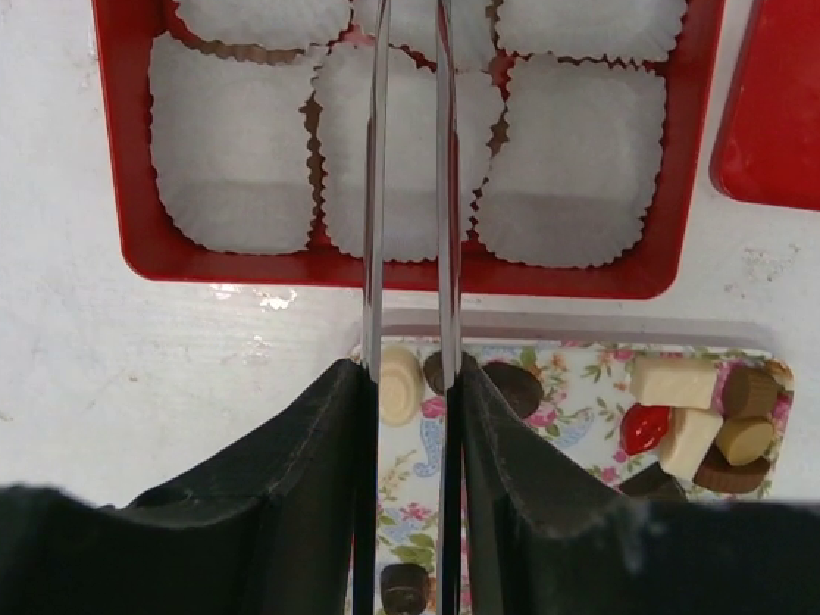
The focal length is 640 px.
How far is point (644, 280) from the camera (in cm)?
24.5
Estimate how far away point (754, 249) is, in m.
0.288
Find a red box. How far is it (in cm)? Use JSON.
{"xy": [304, 269], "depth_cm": 24.3}
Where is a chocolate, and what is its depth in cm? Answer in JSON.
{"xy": [529, 395], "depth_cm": 30.1}
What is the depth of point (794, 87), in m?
0.262
